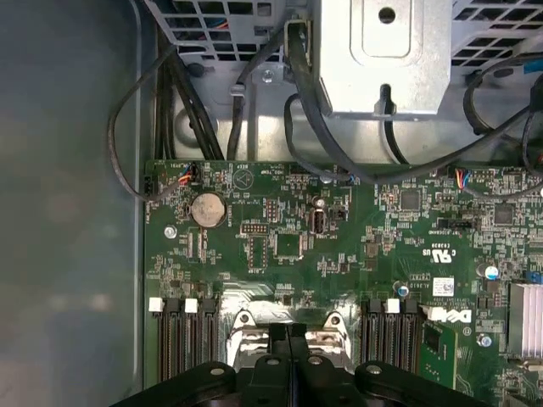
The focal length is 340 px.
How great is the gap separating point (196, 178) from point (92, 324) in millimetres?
96

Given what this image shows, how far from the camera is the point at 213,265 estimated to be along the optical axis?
0.676 feet

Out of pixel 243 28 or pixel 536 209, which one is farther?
pixel 536 209

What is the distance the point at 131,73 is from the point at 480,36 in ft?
0.611

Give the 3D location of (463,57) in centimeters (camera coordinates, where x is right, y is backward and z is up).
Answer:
(11.4, -19.6, 8.8)

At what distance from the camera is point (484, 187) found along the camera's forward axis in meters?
0.205

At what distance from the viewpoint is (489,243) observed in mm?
205

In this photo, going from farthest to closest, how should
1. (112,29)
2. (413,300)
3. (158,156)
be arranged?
(158,156) > (413,300) > (112,29)

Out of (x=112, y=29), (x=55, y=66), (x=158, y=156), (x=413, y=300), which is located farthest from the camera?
(x=158, y=156)

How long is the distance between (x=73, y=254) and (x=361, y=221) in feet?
0.502

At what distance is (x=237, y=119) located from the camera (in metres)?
0.218

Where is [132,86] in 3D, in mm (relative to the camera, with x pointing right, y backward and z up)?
(-77, -188, 68)

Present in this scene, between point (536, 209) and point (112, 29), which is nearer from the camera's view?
point (112, 29)

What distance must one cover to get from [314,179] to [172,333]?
0.129 metres

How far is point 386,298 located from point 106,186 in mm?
170

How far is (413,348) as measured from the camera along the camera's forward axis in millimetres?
202

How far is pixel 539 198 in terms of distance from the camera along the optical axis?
0.670ft

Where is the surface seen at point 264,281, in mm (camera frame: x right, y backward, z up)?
(-3, -206, -46)

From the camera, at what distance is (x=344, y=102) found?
0.402 ft

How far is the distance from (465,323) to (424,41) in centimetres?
17.0

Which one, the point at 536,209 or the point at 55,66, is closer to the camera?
the point at 55,66

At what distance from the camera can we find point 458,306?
0.206 meters

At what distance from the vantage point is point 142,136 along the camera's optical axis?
0.202 meters
